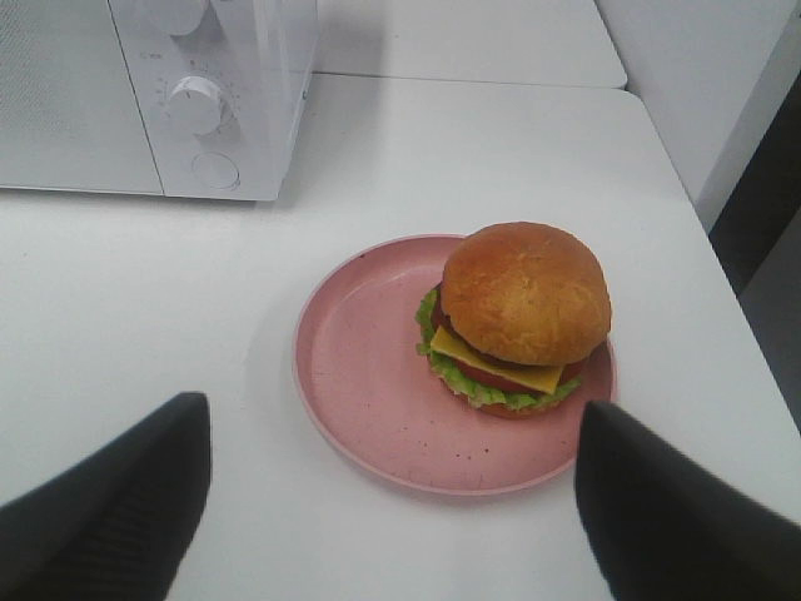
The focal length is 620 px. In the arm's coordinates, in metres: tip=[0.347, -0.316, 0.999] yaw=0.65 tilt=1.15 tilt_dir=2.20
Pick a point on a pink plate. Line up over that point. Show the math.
Pink plate: at (364, 377)
Spot straight below the gripper: below the picture
Gap right in the picture ≈ -0.004 m
Gap up in the picture ≈ 0.174 m
Picture right, in the arm's axes = (cos(yaw), sin(yaw)) = (cos(0.65), sin(0.65)) = (0.796, 0.605)
Picture up, in the arm's axes = (-sin(yaw), cos(yaw)) = (-0.605, 0.796)
Move = gap right × picture right + gap up × picture up = -0.004 × (0.796, 0.605) + 0.174 × (-0.605, 0.796) = (-0.108, 0.136) m
New position = tip + move = (0.347, -0.316) + (-0.108, 0.136) = (0.239, -0.180) m
Length of the move = √((-0.108)² + 0.136²) = 0.174 m
Already lined up (within 0.02 m)? 0.174 ≥ 0.02, so no
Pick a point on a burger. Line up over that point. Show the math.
Burger: at (525, 319)
Spot straight below the gripper: below the picture
Gap right in the picture ≈ 0.080 m
Gap up in the picture ≈ 0.158 m
Picture right, in the arm's axes = (cos(yaw), sin(yaw)) = (cos(0.65), sin(0.65)) = (0.796, 0.605)
Picture up, in the arm's axes = (-sin(yaw), cos(yaw)) = (-0.605, 0.796)
Move = gap right × picture right + gap up × picture up = 0.080 × (0.796, 0.605) + 0.158 × (-0.605, 0.796) = (-0.032, 0.174) m
New position = tip + move = (0.347, -0.316) + (-0.032, 0.174) = (0.315, -0.142) m
Length of the move = √((-0.032)² + 0.174²) = 0.177 m
Already lined up (within 0.02 m)? 0.177 ≥ 0.02, so no
